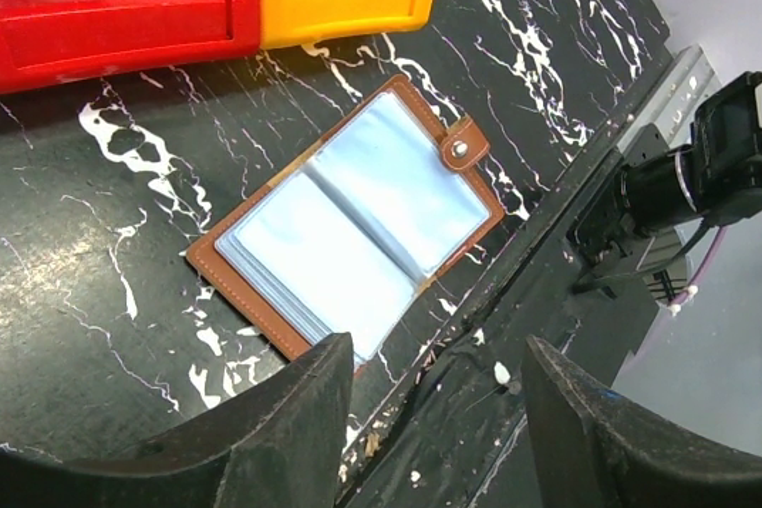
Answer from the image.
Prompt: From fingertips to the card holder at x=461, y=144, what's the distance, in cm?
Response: Around 18.8 cm

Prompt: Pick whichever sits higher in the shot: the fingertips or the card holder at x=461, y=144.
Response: The card holder at x=461, y=144

